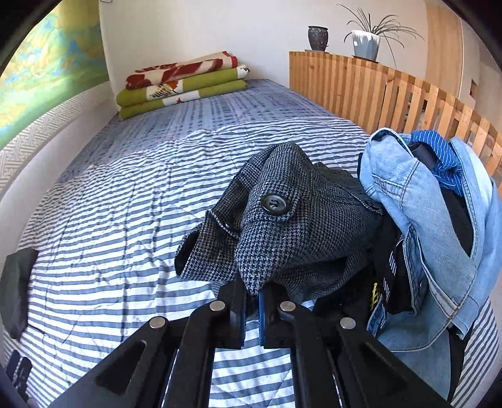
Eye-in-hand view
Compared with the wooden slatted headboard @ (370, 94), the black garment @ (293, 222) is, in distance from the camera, closer.
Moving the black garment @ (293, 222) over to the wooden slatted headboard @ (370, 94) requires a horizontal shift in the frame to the right.
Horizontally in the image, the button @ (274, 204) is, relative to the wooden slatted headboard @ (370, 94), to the left.
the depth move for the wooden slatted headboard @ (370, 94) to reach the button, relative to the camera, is closer
